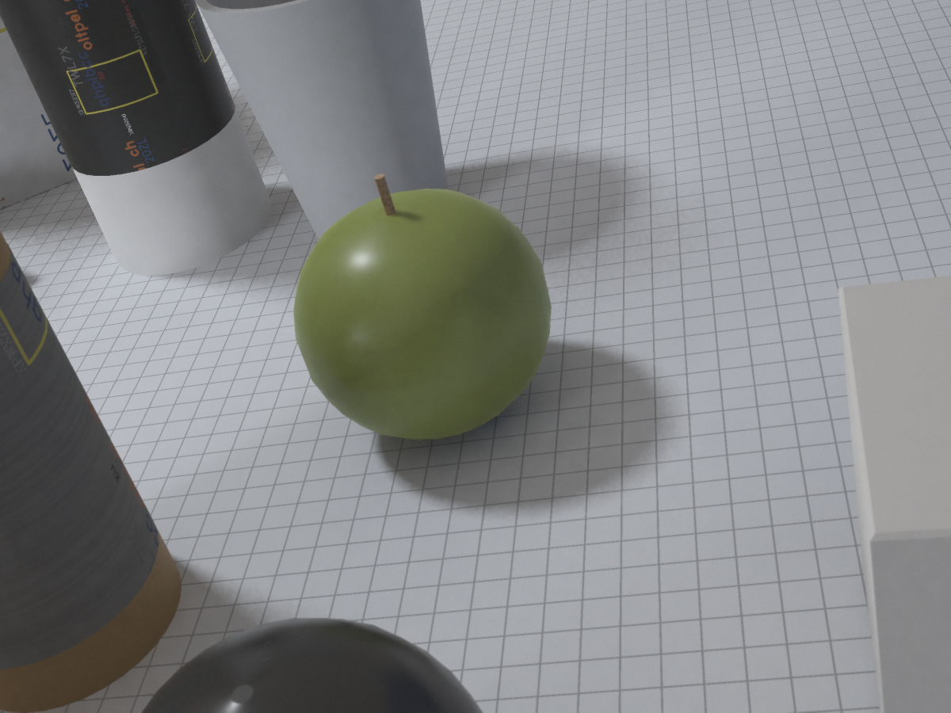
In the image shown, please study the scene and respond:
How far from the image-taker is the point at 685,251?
37.5cm

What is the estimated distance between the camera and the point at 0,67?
0.497 m

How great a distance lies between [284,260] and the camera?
429mm

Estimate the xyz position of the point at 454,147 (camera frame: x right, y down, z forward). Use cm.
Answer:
(-0.8, -7.7, 46.8)

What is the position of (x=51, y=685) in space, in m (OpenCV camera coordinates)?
(-0.094, 0.073, 0.281)

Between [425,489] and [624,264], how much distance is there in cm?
10.3

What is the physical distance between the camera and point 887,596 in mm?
182

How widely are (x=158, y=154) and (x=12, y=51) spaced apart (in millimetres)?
123

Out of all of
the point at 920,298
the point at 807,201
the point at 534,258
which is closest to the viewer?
the point at 920,298

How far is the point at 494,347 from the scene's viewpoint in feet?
0.979

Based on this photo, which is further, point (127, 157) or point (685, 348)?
point (127, 157)

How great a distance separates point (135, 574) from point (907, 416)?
0.175 meters

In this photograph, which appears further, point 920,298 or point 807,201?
point 807,201

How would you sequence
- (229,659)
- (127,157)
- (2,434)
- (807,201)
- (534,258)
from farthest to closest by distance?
1. (127,157)
2. (807,201)
3. (534,258)
4. (2,434)
5. (229,659)

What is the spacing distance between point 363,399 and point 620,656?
8.8 cm

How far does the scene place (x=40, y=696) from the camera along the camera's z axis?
28.2cm

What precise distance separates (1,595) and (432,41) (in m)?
0.359

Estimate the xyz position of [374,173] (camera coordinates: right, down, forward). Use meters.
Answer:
(-0.032, -0.059, 0.404)

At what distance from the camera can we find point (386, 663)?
194 mm

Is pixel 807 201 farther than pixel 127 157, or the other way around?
pixel 127 157

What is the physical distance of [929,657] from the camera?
0.616 feet

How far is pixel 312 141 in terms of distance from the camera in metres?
0.396

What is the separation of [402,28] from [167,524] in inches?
6.49
